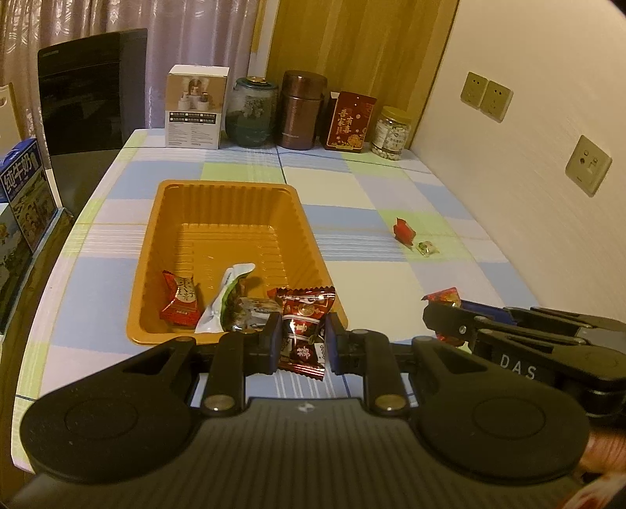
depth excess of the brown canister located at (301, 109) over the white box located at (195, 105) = 99 mm
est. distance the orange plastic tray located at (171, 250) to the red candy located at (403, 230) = 384 mm
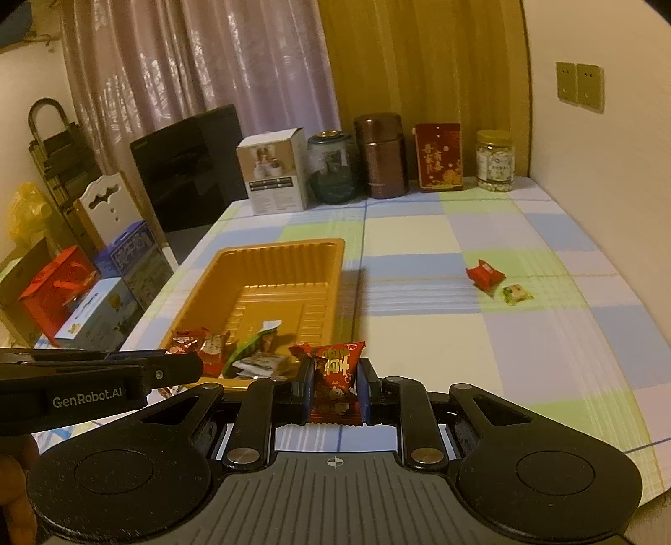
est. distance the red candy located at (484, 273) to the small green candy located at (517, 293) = 57 mm
